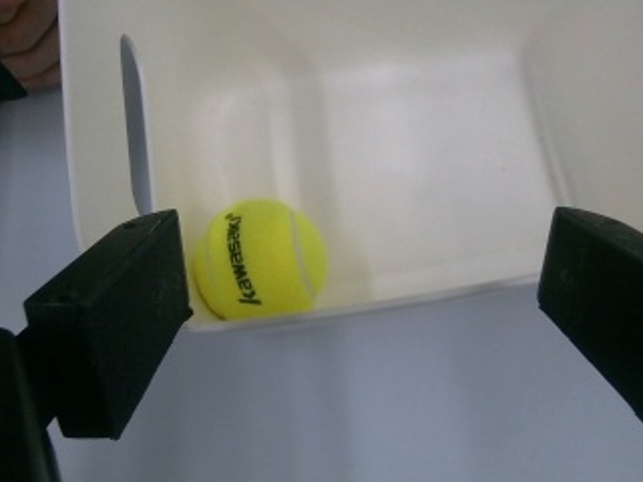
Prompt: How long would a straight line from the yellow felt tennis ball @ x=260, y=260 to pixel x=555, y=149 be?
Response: They're about 8.2 inches apart.

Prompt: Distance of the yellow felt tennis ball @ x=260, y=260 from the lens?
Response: It's about 7.6 inches away.

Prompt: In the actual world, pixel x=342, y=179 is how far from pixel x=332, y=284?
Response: That's roughly 2.6 inches.

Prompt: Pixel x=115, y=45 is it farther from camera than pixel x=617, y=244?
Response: yes

